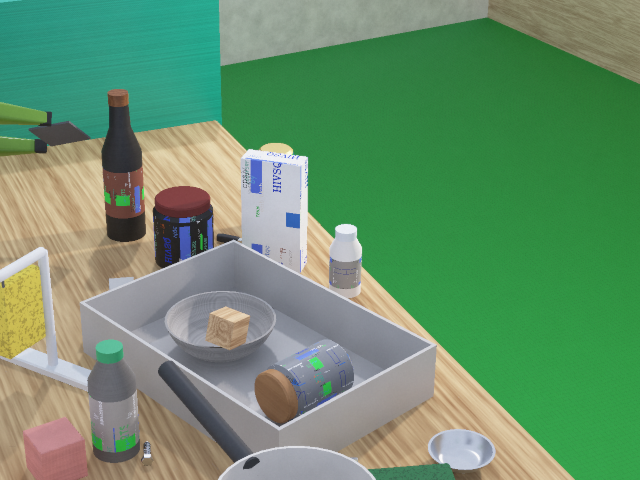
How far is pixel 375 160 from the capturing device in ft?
14.73

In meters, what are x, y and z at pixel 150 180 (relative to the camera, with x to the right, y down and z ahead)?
(-0.285, -0.100, 2.164)

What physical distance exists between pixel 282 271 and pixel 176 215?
0.19m

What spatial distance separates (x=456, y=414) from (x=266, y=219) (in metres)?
0.45

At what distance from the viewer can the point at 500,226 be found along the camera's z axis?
13.267 ft

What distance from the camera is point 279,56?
17.869 feet

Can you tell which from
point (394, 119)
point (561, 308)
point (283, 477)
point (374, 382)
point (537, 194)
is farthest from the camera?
point (394, 119)

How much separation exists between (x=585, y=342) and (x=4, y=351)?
7.136ft

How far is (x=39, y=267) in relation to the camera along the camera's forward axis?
156.8 cm

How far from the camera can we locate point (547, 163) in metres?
4.49

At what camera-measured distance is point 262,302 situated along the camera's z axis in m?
1.71

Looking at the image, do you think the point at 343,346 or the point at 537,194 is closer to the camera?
the point at 343,346

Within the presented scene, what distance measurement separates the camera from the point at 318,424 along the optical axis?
1.46 meters

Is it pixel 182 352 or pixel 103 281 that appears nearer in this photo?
pixel 182 352

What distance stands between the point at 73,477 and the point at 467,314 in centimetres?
222.4

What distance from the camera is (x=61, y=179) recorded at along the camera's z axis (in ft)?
7.10

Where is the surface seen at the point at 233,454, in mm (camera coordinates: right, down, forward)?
(-90, 224, 1342)
